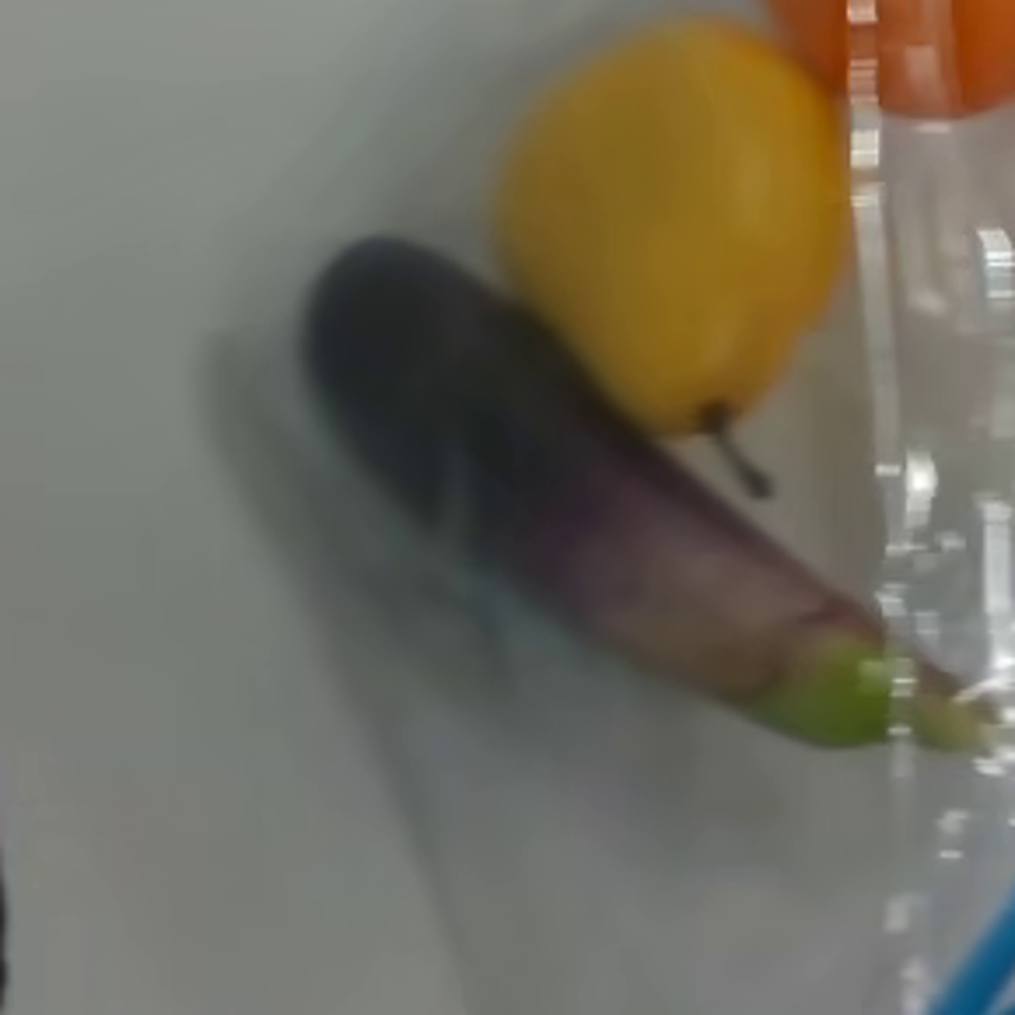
<question>I'm curious how wide the yellow pear at pixel (673, 187) is. Measure in mm.</question>
<answer>about 74 mm</answer>
<question>Tell me how far into the scene the yellow pear at pixel (673, 187) sits, measured from the camera. Measure in mm.</question>
<answer>about 430 mm</answer>
